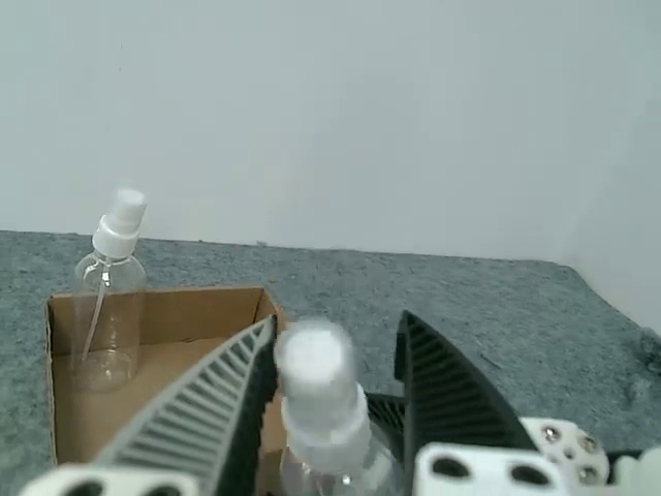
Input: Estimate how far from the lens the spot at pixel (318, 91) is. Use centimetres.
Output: Close to 53.8 centimetres.
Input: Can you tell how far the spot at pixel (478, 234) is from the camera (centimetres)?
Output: About 74.3 centimetres.
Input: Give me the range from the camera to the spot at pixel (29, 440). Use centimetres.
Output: The spot at pixel (29, 440) sits about 32.4 centimetres away.
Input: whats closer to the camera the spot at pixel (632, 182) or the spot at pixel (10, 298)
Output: I'd say the spot at pixel (10, 298).
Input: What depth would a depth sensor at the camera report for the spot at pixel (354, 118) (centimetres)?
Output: Roughly 57.0 centimetres from the viewpoint.
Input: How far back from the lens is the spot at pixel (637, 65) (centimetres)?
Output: Maybe 65.4 centimetres.
